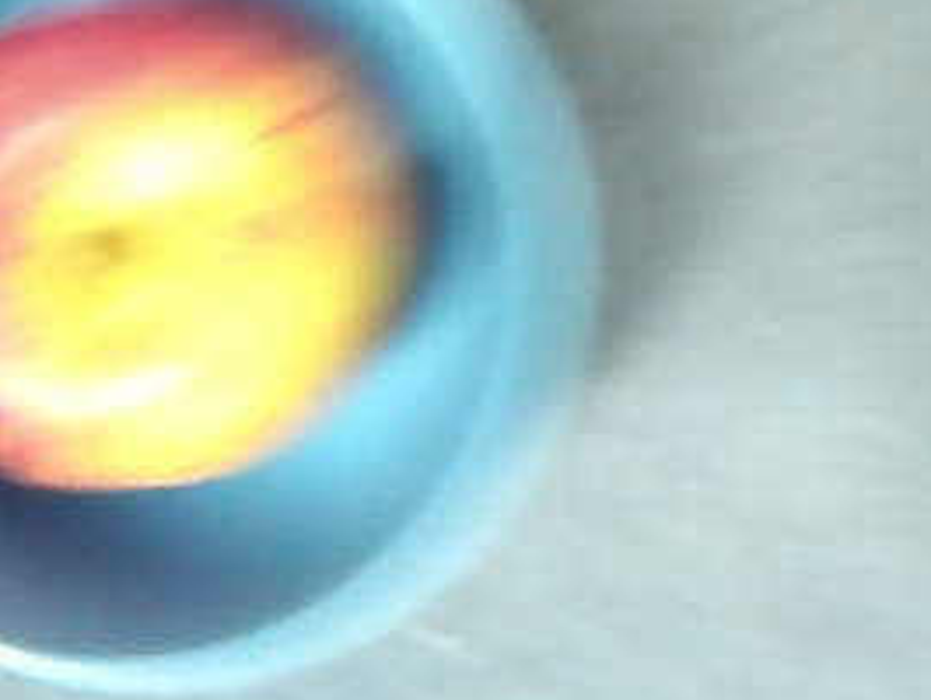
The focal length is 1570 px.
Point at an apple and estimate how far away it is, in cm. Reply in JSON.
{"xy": [138, 222], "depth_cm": 21.8}
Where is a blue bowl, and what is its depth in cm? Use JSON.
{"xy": [260, 572], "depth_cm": 24.6}
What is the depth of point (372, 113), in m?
0.24
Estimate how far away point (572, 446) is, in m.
0.28
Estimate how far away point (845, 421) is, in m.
0.28
